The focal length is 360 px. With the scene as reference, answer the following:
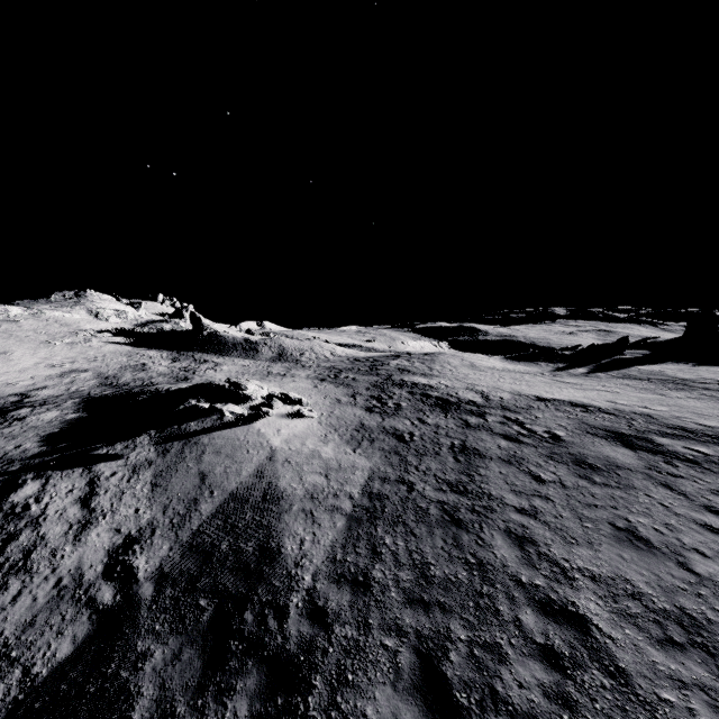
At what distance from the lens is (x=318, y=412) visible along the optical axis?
1859 cm

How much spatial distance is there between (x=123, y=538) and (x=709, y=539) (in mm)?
14295

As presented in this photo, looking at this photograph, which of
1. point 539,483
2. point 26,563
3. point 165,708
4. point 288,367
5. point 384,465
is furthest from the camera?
point 288,367

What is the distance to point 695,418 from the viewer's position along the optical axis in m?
16.6

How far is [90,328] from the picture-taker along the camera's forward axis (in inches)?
1976

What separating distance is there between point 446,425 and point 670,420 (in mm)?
10082

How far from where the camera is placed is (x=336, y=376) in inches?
1109

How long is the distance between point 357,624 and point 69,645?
5.71m

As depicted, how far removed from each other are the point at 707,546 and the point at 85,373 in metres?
39.0

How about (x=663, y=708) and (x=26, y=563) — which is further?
(x=26, y=563)

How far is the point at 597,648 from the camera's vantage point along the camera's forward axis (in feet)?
19.5

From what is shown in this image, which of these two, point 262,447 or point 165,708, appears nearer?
point 165,708

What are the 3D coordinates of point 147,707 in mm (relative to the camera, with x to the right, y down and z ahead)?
(-3401, 5584, 5773)

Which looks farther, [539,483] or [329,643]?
[539,483]

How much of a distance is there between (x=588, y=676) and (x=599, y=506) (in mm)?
5223

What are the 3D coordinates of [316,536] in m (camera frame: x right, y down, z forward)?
(-1.14, 4.65, 9.44)

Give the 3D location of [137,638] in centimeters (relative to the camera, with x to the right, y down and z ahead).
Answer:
(-433, 545, 702)

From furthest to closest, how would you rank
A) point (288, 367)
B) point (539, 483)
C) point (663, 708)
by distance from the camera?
point (288, 367), point (539, 483), point (663, 708)

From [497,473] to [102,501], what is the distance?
1226 centimetres

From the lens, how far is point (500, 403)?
1955 cm

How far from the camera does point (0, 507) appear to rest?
9.91 m

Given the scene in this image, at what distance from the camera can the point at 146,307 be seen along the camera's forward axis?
250 feet

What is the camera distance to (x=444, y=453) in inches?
533
